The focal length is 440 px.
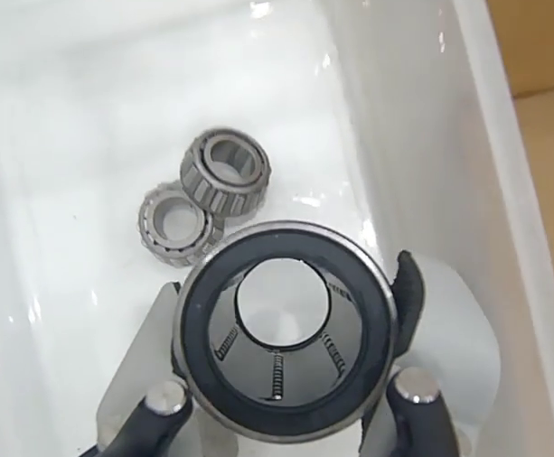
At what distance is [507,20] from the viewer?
164mm

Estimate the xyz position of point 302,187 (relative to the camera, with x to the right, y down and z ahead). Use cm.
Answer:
(1.1, -1.8, 20.2)

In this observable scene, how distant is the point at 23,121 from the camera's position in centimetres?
21.0

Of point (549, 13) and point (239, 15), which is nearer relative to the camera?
point (549, 13)

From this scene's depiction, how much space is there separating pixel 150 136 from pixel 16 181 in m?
0.067

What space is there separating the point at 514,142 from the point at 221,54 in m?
0.147

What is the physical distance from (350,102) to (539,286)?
0.422ft

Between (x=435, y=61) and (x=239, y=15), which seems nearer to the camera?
(x=435, y=61)

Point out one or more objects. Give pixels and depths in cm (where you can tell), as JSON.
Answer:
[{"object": "glossy translucent plastic bin", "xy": [474, 126], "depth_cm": 11.4}, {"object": "large bearing", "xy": [211, 369]}, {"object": "small bearings", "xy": [220, 169], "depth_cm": 18.1}]

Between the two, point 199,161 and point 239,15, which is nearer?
point 199,161

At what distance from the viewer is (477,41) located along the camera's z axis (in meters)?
0.111

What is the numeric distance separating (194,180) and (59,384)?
11.5 cm

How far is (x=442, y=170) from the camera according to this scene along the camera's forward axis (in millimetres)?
137

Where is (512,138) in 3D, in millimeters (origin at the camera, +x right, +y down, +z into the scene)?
(57, -22, 108)

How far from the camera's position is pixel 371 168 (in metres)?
0.198

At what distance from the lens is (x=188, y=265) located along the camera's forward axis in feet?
0.638

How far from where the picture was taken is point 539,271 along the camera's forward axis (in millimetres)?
103

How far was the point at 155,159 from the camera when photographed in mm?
207
